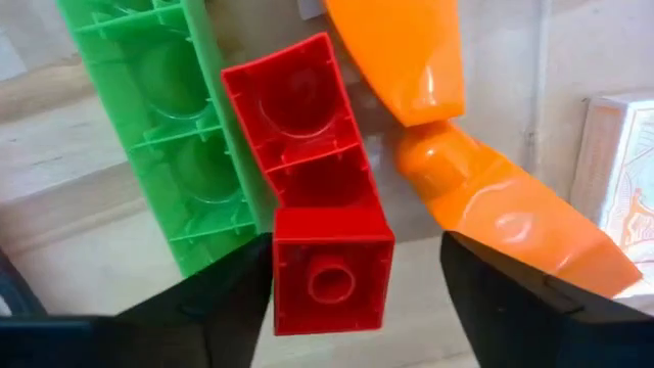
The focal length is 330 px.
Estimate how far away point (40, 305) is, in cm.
16.9
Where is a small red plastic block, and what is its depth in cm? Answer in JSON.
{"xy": [318, 240], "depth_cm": 8.2}
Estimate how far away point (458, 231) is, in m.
0.104
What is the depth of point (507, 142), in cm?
14.3
